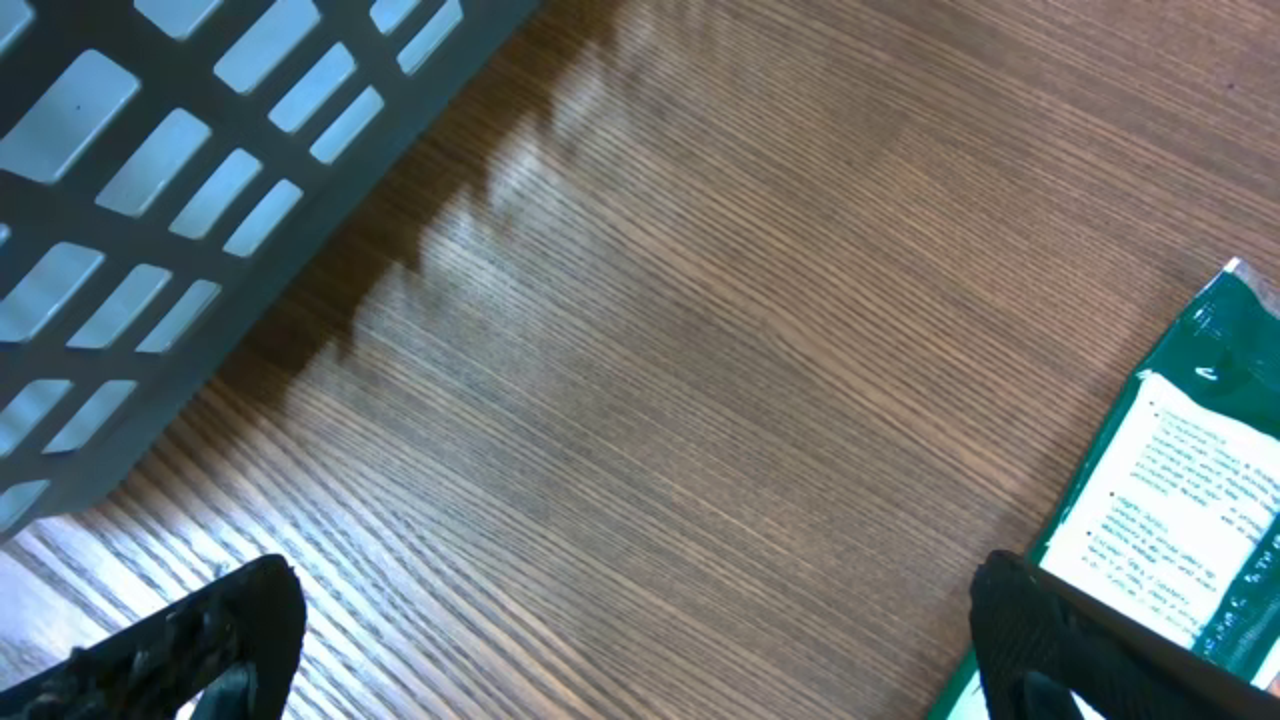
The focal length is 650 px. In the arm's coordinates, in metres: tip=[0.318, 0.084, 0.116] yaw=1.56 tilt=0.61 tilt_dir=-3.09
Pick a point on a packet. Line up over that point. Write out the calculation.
Packet: pixel (1163, 531)
Going straight down, the gripper lands at: (653, 516)
Offset right in the picture ≈ 0.161 m
Offset up in the picture ≈ -0.001 m
Picture right, in the arm's axes = (cos(yaw), sin(yaw)) = (cos(1.56), sin(1.56)) = (0.011, 1.000)
Picture up, in the arm's axes = (-sin(yaw), cos(yaw)) = (-1.000, 0.011)
Move = offset right × picture right + offset up × picture up = 0.161 × (0.011, 1.000) + (-0.001) × (-1.000, 0.011) = (0.003, 0.161) m
Target = tip + move = (0.318, 0.084) + (0.003, 0.161) = (0.321, 0.245) m
Distance to move = √(0.003² + 0.161²) = 0.161 m
Already lined up (within 0.02 m)? 0.161 ≥ 0.02, so no
